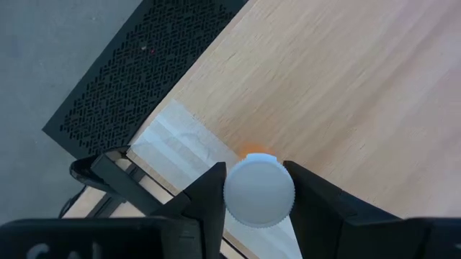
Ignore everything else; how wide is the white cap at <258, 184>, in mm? 25 mm
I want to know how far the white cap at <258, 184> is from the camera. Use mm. 82 mm
